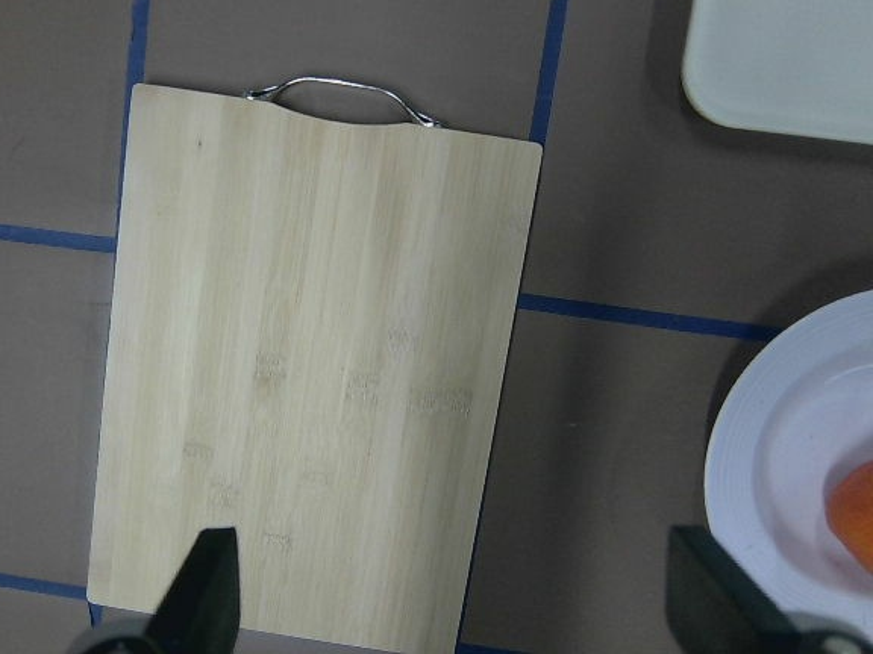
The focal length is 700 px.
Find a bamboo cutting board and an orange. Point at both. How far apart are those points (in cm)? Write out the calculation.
Bamboo cutting board: pixel (319, 271), depth ≈ 41.6 cm
Orange: pixel (851, 498), depth ≈ 41.9 cm
Offset across the image ≈ 34.7 cm
Depth offset = 41.9 - 41.6 = 0.3 cm
Distance = sqrt(offset across the image^2 + depth offset^2) = sqrt(34.7^2 + 0.3^2) = 34.7 cm
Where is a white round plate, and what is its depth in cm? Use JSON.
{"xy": [793, 427], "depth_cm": 42.2}
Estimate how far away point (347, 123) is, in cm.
41.0
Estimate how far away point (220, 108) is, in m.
0.41
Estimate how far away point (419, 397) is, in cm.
42.8
